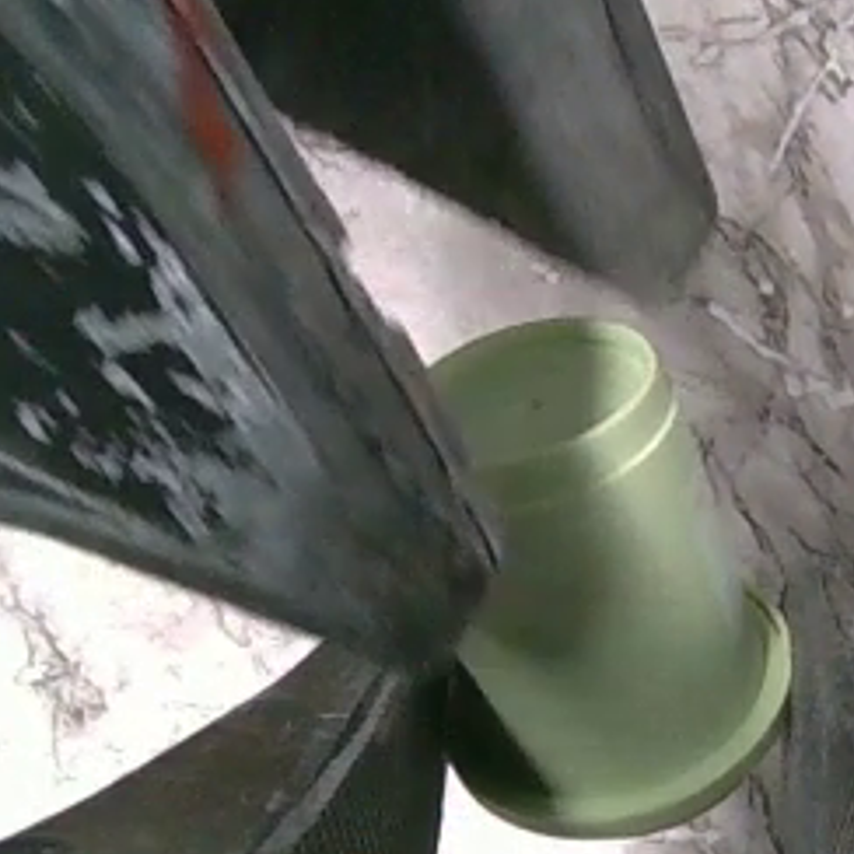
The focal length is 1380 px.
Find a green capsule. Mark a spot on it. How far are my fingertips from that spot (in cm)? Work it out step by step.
Where the fingertips would meet: at (584, 612), depth ≈ 14.9 cm
Green capsule: at (596, 565), depth ≈ 11.5 cm
Forward = object depth - fingertip depth = 11.5 - 14.9 = -3.4 cm
Right of the fingertips ≈ 0.2 cm
Down from the fingertips ≈ -0.8 cm
Straight-line distance = √(forward² + right² + down²) = √((-3.4)² + 0.2² + (-0.8)²) = 3.5 cm
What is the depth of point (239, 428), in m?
0.080
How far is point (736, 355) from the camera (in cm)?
36.2
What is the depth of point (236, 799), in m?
0.085
